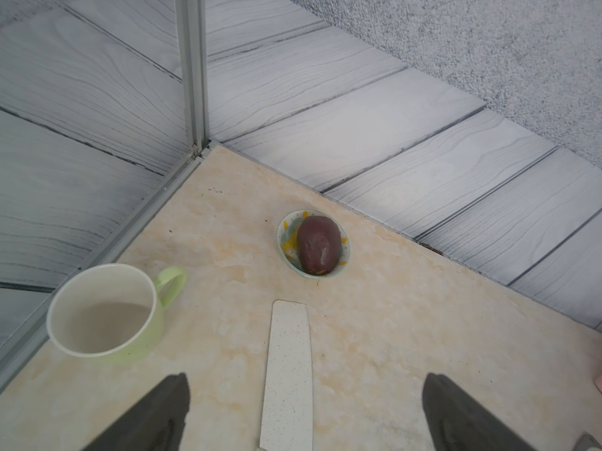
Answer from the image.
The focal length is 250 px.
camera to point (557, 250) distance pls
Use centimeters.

I'd say 48.3 cm.

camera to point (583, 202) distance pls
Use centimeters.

I'd say 42.5 cm.

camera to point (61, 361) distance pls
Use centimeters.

I'd say 26.6 cm.

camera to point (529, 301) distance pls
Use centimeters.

I'd say 54.6 cm.

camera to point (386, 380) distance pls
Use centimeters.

I'd say 36.2 cm.

